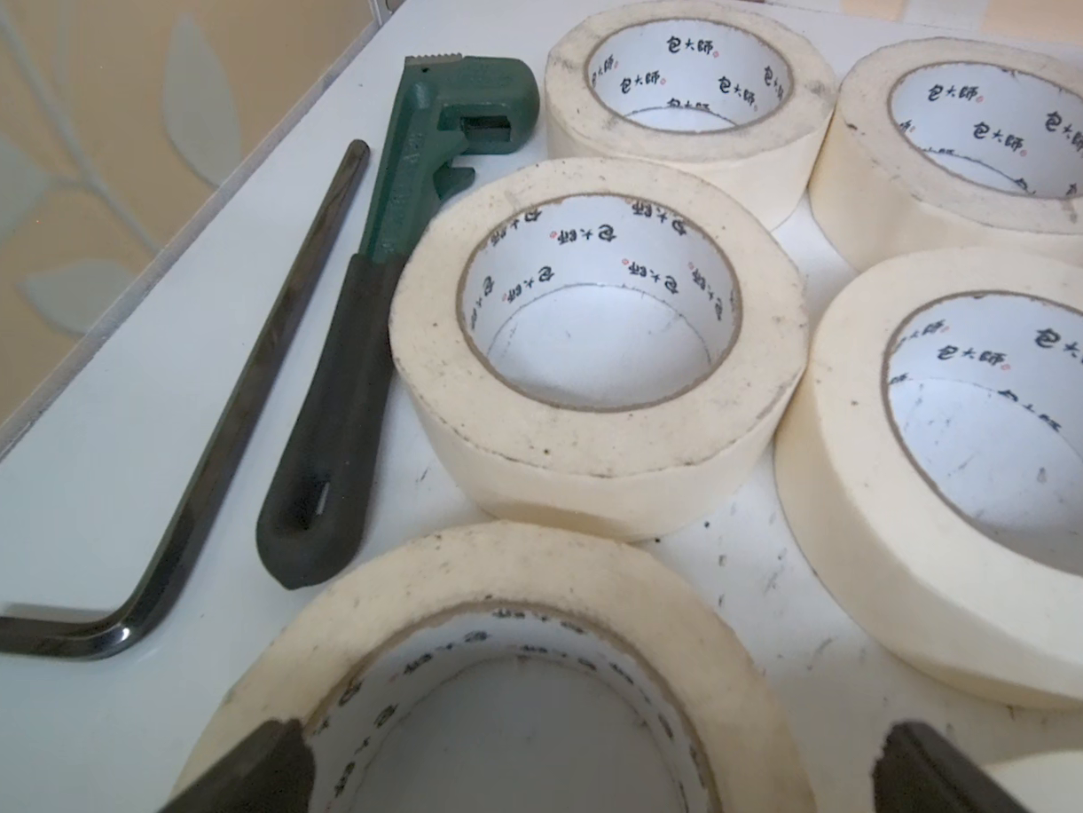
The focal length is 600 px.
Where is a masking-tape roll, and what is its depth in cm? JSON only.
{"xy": [600, 322], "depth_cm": 21.3}
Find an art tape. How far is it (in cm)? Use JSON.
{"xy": [482, 592], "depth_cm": 12.5}
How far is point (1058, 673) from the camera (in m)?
0.124
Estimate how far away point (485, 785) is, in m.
0.137
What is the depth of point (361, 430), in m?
0.173
